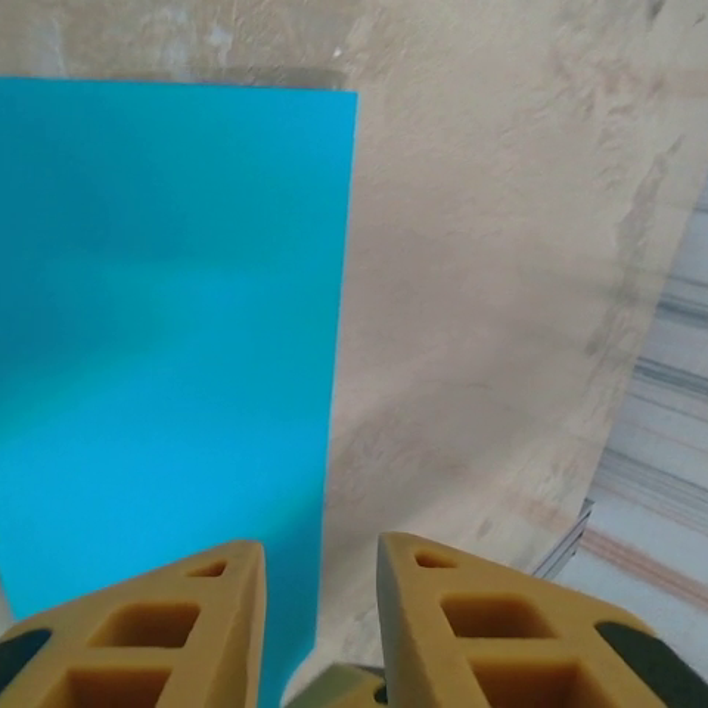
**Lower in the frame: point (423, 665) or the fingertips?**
point (423, 665)

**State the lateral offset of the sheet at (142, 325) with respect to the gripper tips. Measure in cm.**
left by 3.6 centimeters

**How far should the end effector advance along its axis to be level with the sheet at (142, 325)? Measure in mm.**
40 millimeters

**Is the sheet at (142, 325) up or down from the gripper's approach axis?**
up

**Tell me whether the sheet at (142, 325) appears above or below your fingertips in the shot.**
above

